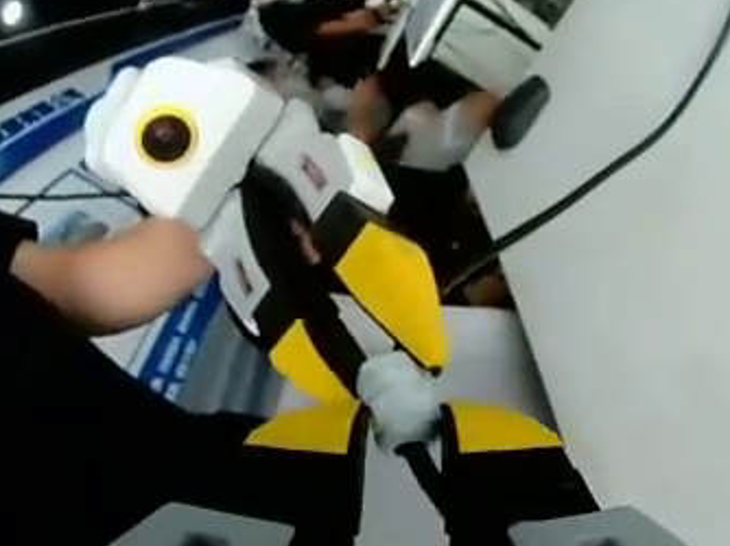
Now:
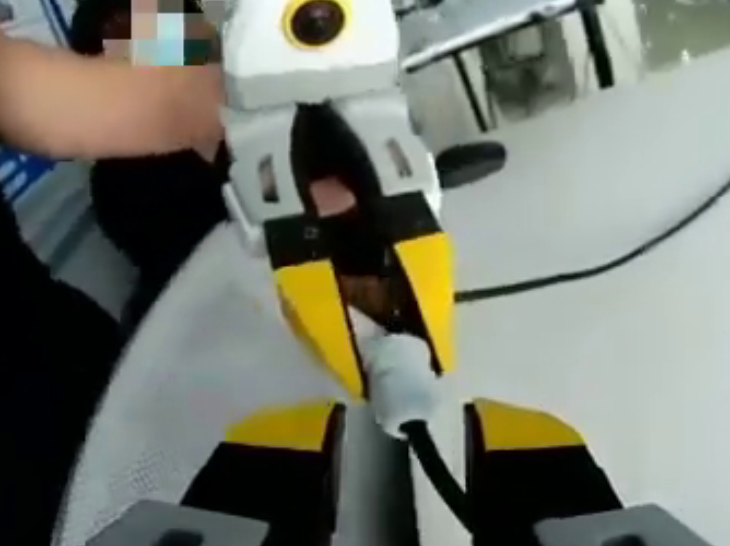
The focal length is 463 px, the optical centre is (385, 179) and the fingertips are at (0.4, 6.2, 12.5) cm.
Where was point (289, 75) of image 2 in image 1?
[198, 183]
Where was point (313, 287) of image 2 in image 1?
[296, 350]
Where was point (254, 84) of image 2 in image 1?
[187, 205]
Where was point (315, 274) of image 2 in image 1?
[294, 338]
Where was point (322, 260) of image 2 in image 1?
[295, 323]
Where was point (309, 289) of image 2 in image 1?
[294, 354]
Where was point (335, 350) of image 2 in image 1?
[329, 393]
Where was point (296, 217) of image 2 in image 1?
[267, 295]
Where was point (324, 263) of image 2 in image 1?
[296, 324]
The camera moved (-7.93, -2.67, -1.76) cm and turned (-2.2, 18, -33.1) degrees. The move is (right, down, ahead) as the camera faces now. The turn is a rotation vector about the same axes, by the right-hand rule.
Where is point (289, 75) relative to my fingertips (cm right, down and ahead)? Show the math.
Same point in image 1: (198, 183)
Lens distortion: small
Corrected for the turn = (198, 183) rotated by (2.2, -18, 33.1) degrees = (47, -6)
Shift in x = 47 - 289 = -242 px
Pixels from centre = 47 - 385 = -338 px
Depth = (focal length * move right - pixels from centre * move ahead) / shift = (463 * (-7.93) - (-338) * (-1.76)) / (-242) = (-3671.59 - 594.88) / (-242) = -4266.47 / (-242) = 17.6 cm
Right of the camera ≈ -3.8 cm
Down from the camera ≈ -4.1 cm
From the fingertips = (right, down, depth) - fingertips = (-3.8, -4.1, 17.6) - (0.4, 6.2, 12.5) = (-4.2, -10.3, 5.1) cm
Between the fingers? no
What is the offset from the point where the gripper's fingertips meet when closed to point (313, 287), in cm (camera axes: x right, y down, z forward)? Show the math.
Same point in image 1: (296, 350)
Lens distortion: small
Corrected for the turn = (296, 350) rotated by (2.2, -18, 33.1) degrees = (49, 224)
Shift in x = 49 - 313 = -264 px
Pixels from centre = 49 - 385 = -336 px
Depth = (focal length * move right - pixels from centre * move ahead) / shift = (463 * (-7.93) - (-336) * (-1.76)) / (-264) = (-3671.59 - 591.36) / (-264) = -4262.95 / (-264) = 16.1 cm
Right of the camera ≈ -2.6 cm
Down from the camera ≈ 3.9 cm
From the fingertips = (right, down, depth) - fingertips = (-2.6, 3.9, 16.1) - (0.4, 6.2, 12.5) = (-3.0, -2.3, 3.6) cm
Between the fingers? no
